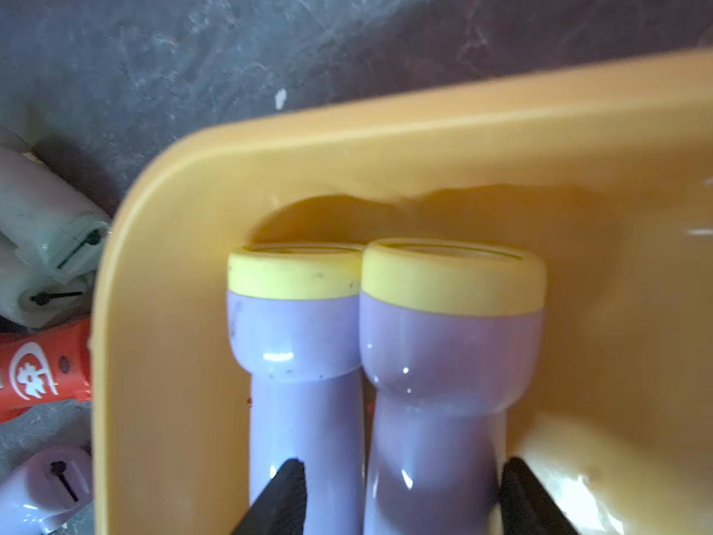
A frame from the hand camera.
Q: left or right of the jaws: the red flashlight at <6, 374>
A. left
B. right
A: A
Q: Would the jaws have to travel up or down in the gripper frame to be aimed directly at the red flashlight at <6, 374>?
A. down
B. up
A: A
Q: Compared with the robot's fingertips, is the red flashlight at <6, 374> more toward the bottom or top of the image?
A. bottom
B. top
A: B
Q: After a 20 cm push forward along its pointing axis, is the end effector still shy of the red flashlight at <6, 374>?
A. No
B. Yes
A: A
